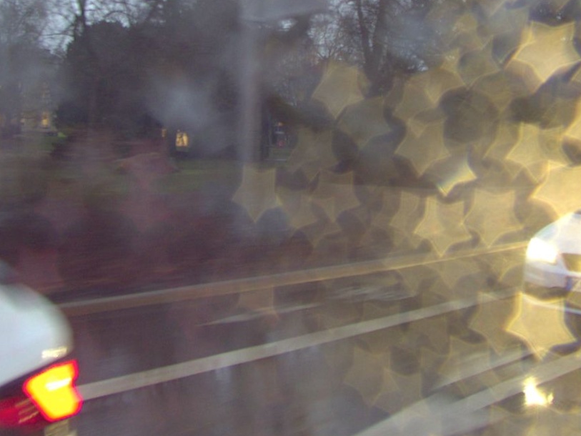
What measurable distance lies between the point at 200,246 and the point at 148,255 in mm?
786

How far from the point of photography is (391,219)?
12.8 m

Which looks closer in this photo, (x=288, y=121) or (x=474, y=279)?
(x=474, y=279)

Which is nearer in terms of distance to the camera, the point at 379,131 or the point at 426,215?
the point at 426,215

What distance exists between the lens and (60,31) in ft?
117

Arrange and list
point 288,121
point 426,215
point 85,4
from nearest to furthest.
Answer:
point 426,215 < point 288,121 < point 85,4

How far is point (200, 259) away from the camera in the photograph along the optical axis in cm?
899

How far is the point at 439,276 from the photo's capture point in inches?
496

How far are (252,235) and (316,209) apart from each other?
290 cm

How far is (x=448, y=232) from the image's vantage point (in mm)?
12894

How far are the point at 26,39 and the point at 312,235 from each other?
4.71 meters

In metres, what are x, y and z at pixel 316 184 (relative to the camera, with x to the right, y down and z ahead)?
(0.46, -0.59, 13.12)

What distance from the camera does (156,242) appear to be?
971cm

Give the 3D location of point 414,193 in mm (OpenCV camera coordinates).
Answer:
(2116, -435, 12685)

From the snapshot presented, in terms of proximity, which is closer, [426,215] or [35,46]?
[35,46]

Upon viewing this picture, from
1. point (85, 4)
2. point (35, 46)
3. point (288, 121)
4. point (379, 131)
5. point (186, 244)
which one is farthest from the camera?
point (85, 4)

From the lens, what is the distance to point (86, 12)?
127 feet

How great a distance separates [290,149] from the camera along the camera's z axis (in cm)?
1510

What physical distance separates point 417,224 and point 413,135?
7.88ft

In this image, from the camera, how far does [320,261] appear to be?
9.53 m

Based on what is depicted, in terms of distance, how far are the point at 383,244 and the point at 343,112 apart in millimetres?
4115

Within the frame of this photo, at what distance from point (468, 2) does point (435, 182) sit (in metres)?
14.1

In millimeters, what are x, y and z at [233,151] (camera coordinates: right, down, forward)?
(-4296, -4728, 52577)
